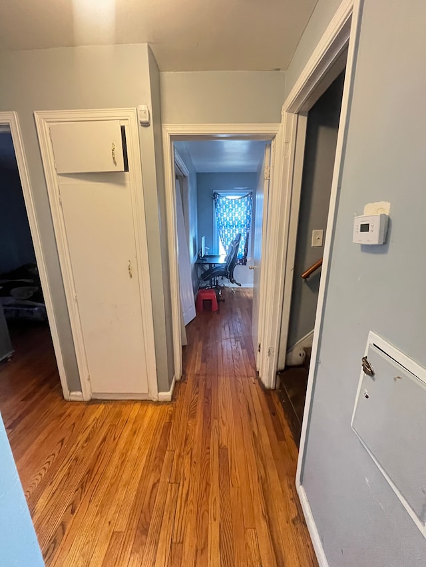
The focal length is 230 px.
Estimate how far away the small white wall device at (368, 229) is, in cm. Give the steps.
Endpoints: (352, 229), (388, 229)
Real size ≈ 9.9 cm
Apparent size = 388 - 352 = 36 px
Depth = focal length · real size / apparent size = 230 · 9.9 / 36 = 63.2 cm
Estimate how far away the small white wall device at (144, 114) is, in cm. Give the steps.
Endpoints: (143, 104), (144, 126)
Real size ≈ 13.3 cm
Apparent size = √((144 - 143)² + (126 - 104)²) = 22 px
Depth = focal length · real size / apparent size = 230 · 13.3 / 22 = 139.0 cm
